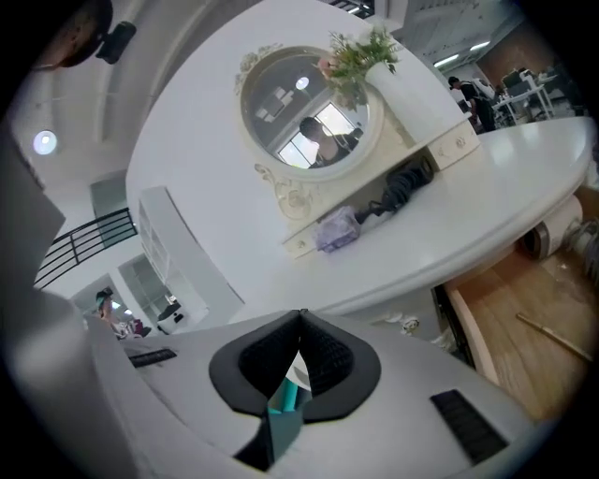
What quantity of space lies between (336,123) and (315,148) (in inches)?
4.55

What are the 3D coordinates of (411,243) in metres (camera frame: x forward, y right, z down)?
(0.162, 0.150, 0.007)

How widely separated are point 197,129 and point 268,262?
0.901 m

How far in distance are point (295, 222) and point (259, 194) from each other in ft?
0.687

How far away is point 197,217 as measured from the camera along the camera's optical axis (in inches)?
34.65

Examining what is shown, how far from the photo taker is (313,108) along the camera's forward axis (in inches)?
15.92

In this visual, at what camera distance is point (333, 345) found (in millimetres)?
64

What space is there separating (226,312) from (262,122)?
1.203 meters

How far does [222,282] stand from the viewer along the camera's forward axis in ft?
3.349

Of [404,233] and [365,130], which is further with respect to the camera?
[365,130]

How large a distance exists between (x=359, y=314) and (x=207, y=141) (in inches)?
38.11

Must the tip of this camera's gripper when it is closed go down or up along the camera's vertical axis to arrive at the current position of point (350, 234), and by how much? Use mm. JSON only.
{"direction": "up", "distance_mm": 62}

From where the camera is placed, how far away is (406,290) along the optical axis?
12.2 cm

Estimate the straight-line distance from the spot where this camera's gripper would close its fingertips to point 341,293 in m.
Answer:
0.100

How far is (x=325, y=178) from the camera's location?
470 mm

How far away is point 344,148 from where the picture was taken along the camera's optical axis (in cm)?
42.0

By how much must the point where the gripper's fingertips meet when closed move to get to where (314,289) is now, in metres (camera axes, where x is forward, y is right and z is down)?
(0.138, 0.032, 0.038)

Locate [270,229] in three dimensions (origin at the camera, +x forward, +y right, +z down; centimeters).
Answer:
(66.0, -14.2, -4.3)

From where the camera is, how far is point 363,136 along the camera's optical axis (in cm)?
37.3

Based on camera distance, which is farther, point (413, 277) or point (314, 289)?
point (314, 289)

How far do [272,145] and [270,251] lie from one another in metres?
0.490

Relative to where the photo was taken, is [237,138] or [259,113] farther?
[237,138]

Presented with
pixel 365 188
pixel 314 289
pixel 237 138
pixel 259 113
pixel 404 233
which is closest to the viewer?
pixel 404 233

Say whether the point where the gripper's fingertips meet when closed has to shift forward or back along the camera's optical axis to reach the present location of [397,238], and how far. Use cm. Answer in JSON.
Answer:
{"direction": "forward", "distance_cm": 9.0}

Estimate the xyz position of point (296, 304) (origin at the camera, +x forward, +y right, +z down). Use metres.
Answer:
(0.236, -0.007, 0.116)

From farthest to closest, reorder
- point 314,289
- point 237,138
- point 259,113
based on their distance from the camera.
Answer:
1. point 237,138
2. point 259,113
3. point 314,289

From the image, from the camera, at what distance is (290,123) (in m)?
0.455
